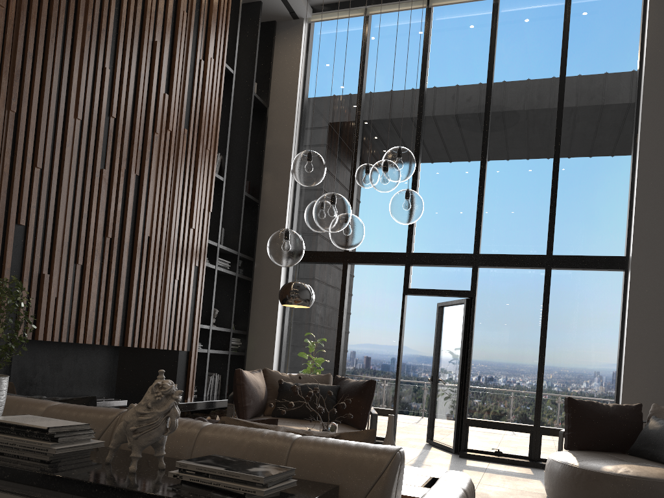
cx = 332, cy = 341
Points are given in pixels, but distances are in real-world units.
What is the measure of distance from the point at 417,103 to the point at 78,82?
14.7 ft

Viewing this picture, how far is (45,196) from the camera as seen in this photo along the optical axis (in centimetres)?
436

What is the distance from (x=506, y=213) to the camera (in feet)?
23.3

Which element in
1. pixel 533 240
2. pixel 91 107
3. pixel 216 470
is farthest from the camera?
pixel 533 240

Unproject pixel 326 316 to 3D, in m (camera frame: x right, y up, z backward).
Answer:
(-0.08, 0.35, -7.82)

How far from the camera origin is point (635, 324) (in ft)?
20.7

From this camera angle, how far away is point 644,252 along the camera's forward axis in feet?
20.7

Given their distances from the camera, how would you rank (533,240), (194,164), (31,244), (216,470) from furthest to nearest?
(533,240) > (194,164) > (31,244) > (216,470)

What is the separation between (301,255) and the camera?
3.53m

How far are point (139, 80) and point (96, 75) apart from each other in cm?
55

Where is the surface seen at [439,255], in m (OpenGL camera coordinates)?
(1.38, 1.09, -7.23)

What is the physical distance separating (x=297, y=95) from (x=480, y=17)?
2578mm

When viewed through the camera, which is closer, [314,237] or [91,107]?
[91,107]

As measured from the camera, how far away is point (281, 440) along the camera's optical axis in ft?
5.70

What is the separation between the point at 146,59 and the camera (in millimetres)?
5329

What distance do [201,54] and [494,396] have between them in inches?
204

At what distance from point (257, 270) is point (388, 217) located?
194 centimetres

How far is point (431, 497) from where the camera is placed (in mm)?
1935

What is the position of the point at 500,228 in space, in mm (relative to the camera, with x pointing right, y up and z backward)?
(2106, 1412, -7104)

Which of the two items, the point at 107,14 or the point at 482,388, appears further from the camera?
the point at 482,388

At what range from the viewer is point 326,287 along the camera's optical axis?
784 cm

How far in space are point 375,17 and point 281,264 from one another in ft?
19.5

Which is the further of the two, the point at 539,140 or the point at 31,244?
the point at 539,140
